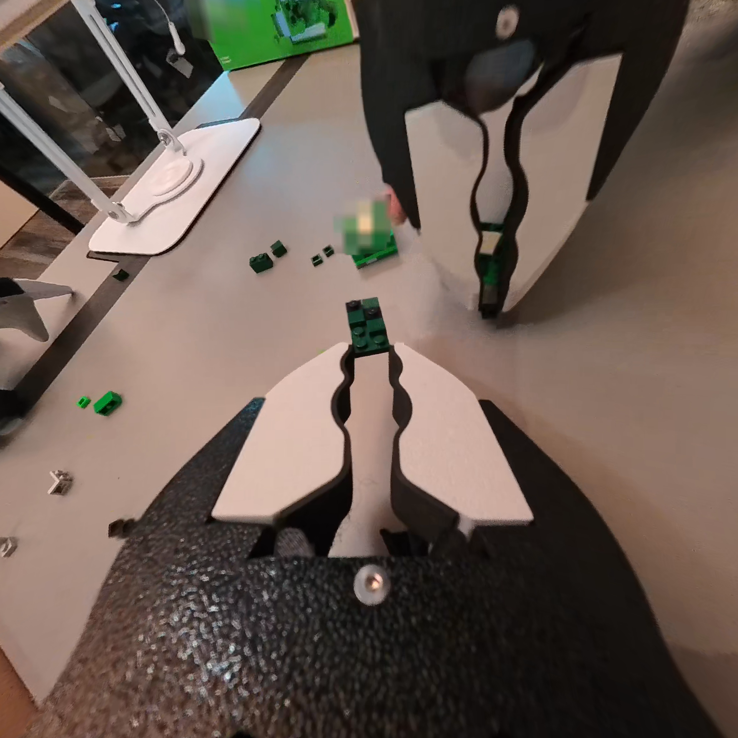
As the crow flies, the surface at x=68, y=609 to the surface at x=67, y=86 is 3292 millimetres.
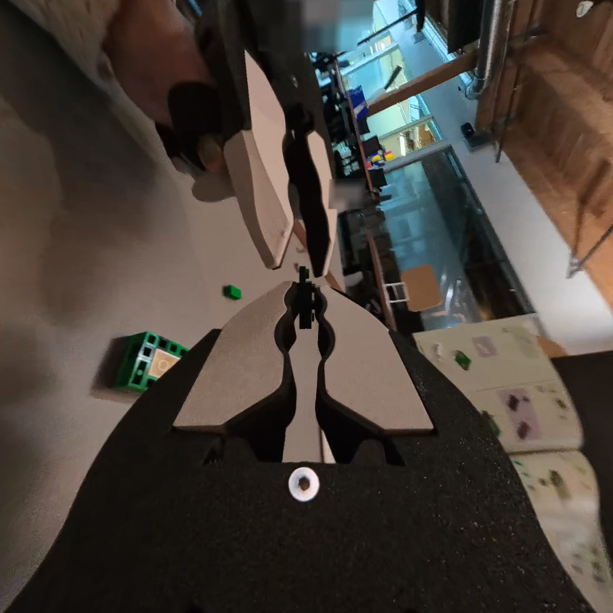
As the crow flies, the surface at x=562, y=5 to the surface at x=433, y=193 is 2405 millimetres.
